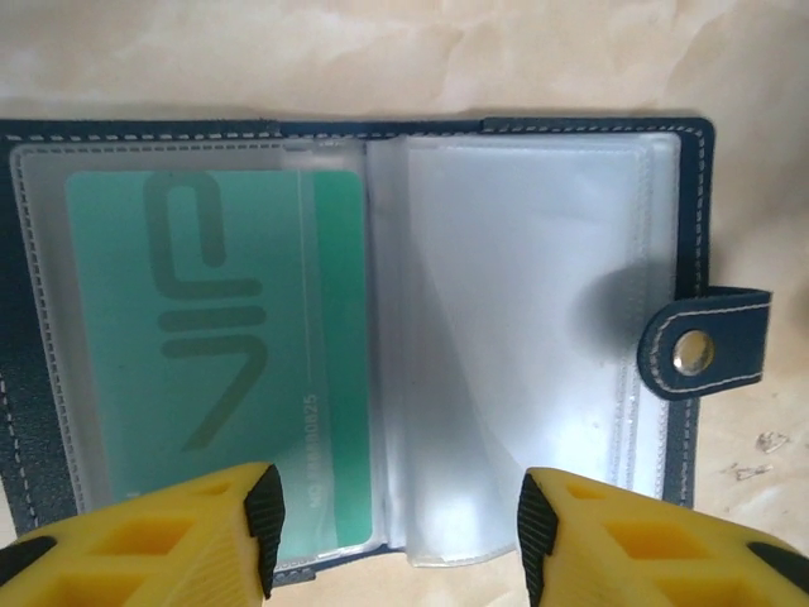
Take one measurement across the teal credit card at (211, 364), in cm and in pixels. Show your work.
Actual size ≈ 5.6 cm
Edges: (93, 368), (367, 361)
Size in the image = √((367 − 93)² + (368 − 361)²) = 274 px
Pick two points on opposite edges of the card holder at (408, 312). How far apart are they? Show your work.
Actual size ≈ 10.4 cm
Edges: (382, 123), (385, 550)
Size in the image = √((385 − 382)² + (550 − 123)²) = 427 px
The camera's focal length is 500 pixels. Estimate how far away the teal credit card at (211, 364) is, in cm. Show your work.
Distance from the camera = focal length × actual size / size in the image = 500 × 5.6 / 274 = 10.2 cm
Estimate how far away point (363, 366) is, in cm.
11.1
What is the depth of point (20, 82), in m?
0.097
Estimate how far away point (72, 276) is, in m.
0.104
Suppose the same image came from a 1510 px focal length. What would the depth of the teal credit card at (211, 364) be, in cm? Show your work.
Distance from the camera = focal length × actual size / size in the image = 1510 × 5.6 / 274 = 30.9 cm
